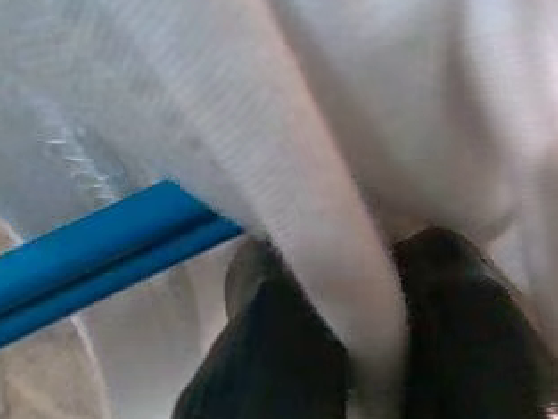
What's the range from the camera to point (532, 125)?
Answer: Maybe 2.8 inches.
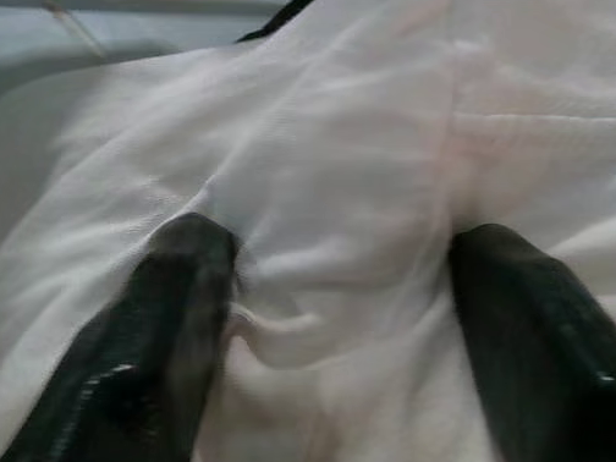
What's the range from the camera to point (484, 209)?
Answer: Maybe 3.8 inches.
